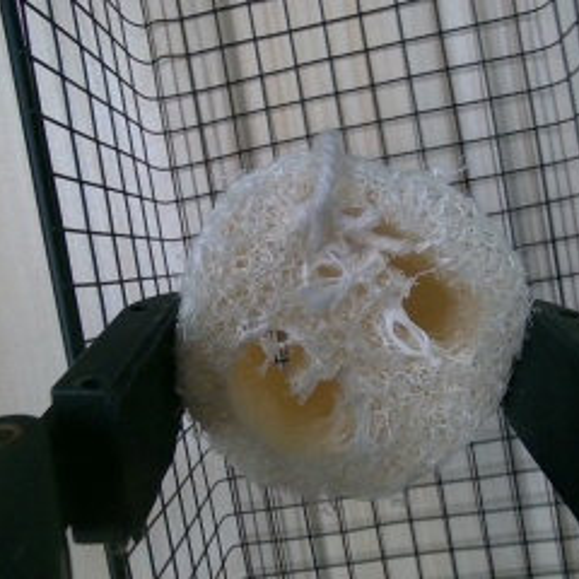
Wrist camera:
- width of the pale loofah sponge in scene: 0.050 metres
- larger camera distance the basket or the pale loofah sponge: The basket
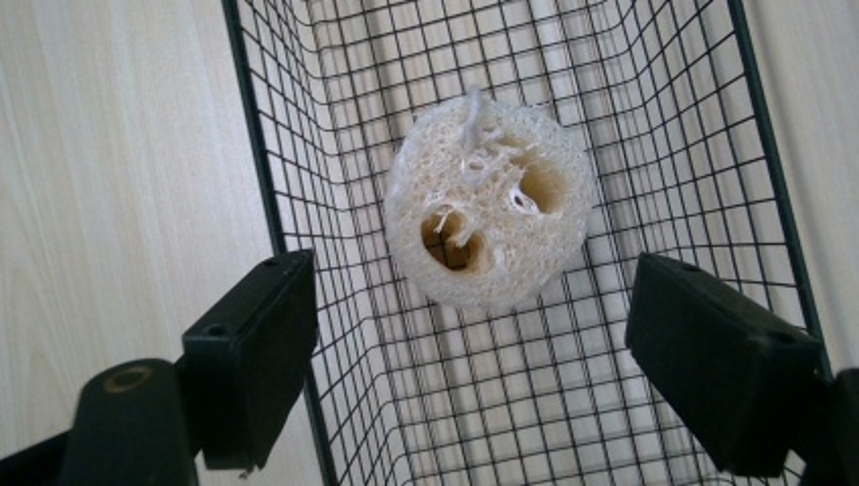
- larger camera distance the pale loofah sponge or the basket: The basket
